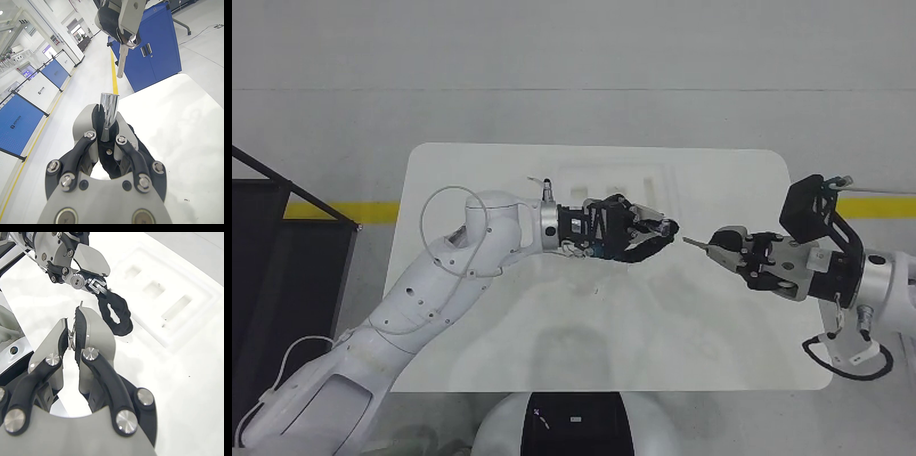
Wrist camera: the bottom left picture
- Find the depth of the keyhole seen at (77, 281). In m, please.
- 0.168 m or so.
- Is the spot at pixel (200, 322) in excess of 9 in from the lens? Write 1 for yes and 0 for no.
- 1
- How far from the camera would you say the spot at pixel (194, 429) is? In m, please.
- Its depth is about 0.444 m.
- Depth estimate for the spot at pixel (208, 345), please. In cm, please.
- Roughly 46.7 cm from the viewpoint.
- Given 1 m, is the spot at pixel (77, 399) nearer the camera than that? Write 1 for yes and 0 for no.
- 1
